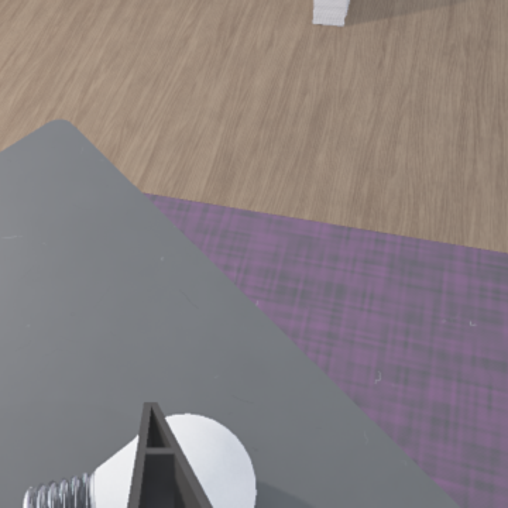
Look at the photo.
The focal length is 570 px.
Question: Estimate how far the surface at <165, 230> sits to the left or right of the gripper tips.
Answer: Approximately 2.4 cm to the right.

Question: Estimate how far the bulb sits to the left or right of the gripper tips.
Answer: Approximately 3.7 cm to the right.

Question: Estimate how far the surface at <285, 352> sits to the left or right of the gripper tips.
Answer: Approximately 7.8 cm to the right.

Question: Estimate how far the surface at <19, 191> sits to the left or right of the gripper tips.
Answer: Approximately 6.1 cm to the left.

